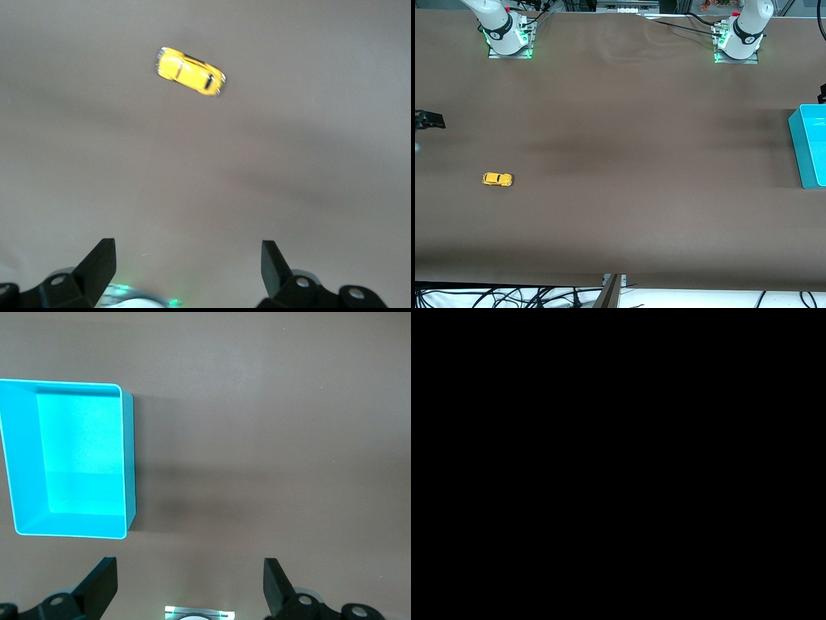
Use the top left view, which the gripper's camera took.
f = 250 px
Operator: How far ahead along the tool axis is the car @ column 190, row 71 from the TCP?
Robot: Approx. 242mm.
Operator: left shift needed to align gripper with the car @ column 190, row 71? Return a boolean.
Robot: True
